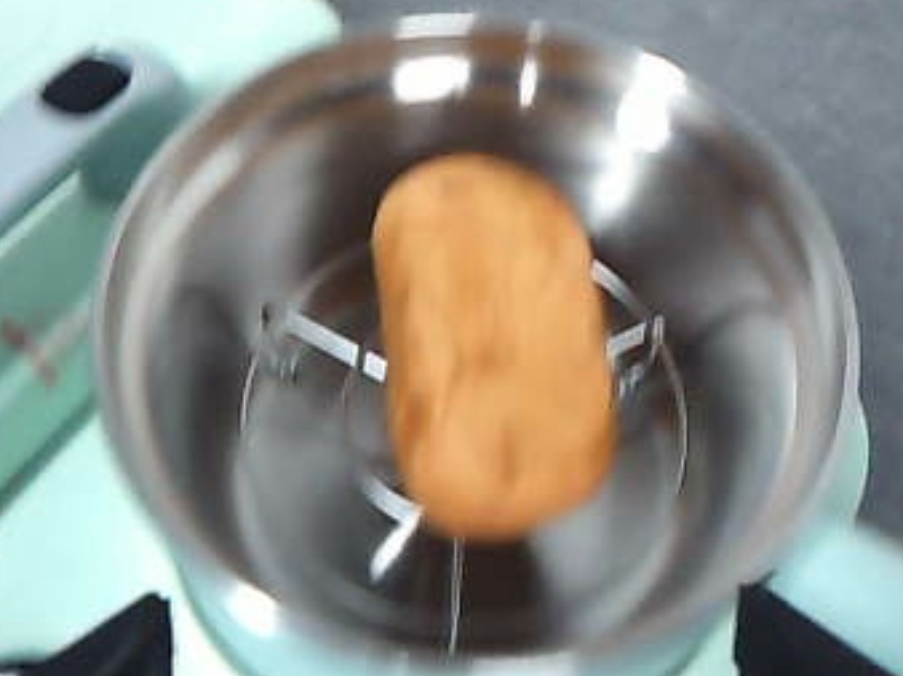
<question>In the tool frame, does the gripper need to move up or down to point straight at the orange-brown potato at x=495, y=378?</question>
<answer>down</answer>
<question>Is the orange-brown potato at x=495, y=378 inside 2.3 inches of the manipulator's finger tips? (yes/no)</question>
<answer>no</answer>
